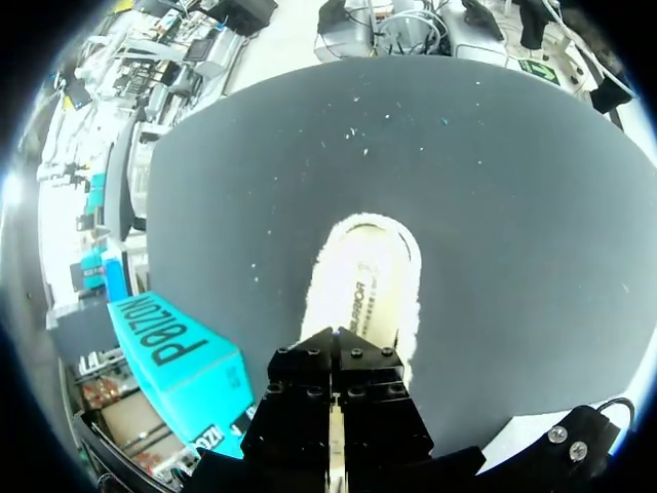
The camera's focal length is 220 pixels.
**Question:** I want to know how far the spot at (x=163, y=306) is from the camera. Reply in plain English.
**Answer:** Seen from the camera, the spot at (x=163, y=306) lies at a depth of 363 millimetres.

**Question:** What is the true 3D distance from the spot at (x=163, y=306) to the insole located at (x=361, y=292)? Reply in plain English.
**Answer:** The distance separating the spot at (x=163, y=306) and the insole located at (x=361, y=292) is roughly 458 millimetres.

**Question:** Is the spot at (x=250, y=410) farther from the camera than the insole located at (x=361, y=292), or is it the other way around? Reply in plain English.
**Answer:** Between the spot at (x=250, y=410) and the insole located at (x=361, y=292), the object deeper in the scene is the spot at (x=250, y=410).

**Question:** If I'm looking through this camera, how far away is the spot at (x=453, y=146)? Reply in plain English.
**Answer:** The distance between the lens and the spot at (x=453, y=146) is 148 millimetres.

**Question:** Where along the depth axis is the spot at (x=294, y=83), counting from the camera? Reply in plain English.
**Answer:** In this image, the depth of the spot at (x=294, y=83) is roughly 196 millimetres.

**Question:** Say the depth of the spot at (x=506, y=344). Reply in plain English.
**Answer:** The distance from the camera to the spot at (x=506, y=344) is 146 millimetres.

